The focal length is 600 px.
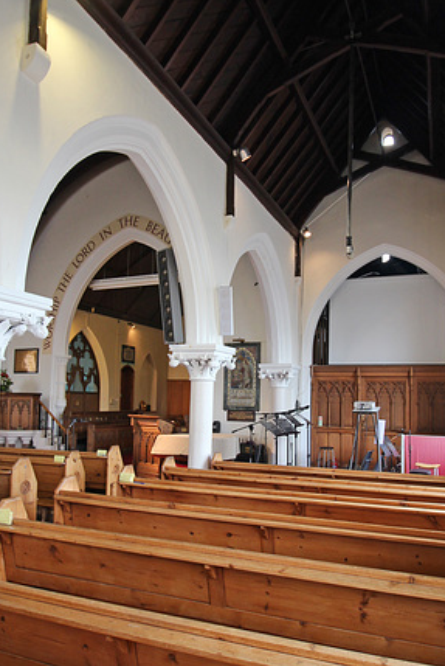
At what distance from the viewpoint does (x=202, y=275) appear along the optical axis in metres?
6.64

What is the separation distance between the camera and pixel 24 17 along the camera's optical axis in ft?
12.7

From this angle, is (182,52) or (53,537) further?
(182,52)

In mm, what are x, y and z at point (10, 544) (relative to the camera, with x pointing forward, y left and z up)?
(2803, 977, -968)

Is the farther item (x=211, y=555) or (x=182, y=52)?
(x=182, y=52)

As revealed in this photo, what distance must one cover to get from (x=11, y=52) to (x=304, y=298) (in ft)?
23.6

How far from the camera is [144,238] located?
9.67 metres

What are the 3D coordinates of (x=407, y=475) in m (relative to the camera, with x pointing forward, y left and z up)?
(5.31, -1.61, -1.24)

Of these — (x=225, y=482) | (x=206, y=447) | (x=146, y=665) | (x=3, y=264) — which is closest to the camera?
(x=146, y=665)

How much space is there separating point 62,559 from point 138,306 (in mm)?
13323

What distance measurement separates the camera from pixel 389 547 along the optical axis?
9.32ft

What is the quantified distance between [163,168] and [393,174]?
5.34 m

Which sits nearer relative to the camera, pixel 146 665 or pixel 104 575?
pixel 146 665

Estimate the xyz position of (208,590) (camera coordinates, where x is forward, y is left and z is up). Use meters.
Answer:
(2.40, 0.05, -1.01)

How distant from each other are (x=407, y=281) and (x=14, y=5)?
875cm

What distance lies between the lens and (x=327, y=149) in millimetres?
9172

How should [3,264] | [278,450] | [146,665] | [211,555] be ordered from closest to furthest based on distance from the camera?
[146,665]
[211,555]
[3,264]
[278,450]

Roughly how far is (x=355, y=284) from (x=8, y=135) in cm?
857

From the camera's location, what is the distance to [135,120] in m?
5.25

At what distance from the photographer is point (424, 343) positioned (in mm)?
10830

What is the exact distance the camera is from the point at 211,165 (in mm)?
6846

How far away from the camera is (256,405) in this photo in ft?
34.9

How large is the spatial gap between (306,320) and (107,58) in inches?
247
